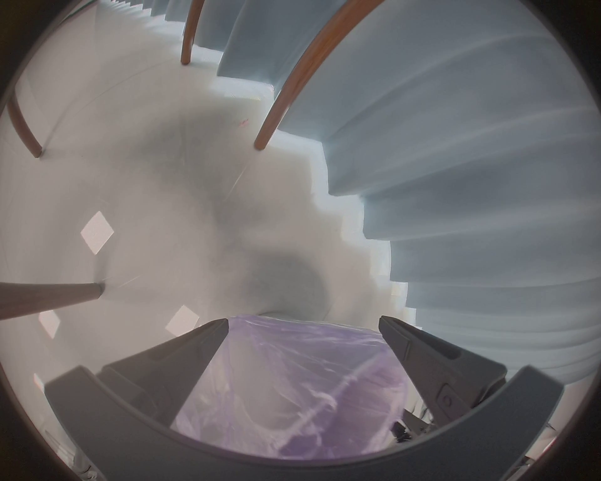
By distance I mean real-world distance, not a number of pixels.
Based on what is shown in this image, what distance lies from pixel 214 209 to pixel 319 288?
0.305 m

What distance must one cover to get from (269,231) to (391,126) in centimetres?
30.2

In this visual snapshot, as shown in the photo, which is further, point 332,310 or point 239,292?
point 332,310

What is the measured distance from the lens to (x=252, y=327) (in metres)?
0.278

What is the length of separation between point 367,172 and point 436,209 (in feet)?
0.522

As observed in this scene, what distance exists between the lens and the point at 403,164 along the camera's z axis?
0.242m

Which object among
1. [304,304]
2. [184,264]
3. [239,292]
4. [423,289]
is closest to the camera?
[184,264]

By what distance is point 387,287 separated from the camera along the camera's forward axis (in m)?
0.602

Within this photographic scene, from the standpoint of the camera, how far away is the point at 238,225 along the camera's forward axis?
30.2cm

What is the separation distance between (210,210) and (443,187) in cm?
45.5

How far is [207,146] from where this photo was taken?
0.272 meters

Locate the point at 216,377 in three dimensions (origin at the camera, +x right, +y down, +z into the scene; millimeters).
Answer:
(-165, 272, 237)

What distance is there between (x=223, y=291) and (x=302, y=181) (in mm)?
312

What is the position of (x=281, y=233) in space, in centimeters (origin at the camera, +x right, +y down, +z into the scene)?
(-3.9, -1.4, 35.5)

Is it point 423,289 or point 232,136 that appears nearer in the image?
point 232,136

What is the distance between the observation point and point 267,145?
13.71 inches

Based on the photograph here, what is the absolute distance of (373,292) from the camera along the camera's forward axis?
1.788 ft

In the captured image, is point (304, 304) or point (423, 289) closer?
point (304, 304)

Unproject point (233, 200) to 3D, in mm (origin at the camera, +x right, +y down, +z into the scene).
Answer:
(-129, -77, 300)

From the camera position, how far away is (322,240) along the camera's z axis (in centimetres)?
42.1

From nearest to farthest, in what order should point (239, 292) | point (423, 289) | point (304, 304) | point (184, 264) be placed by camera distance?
point (184, 264) → point (239, 292) → point (304, 304) → point (423, 289)

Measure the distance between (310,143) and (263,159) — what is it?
0.532 ft

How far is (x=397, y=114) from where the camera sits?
0.197 m
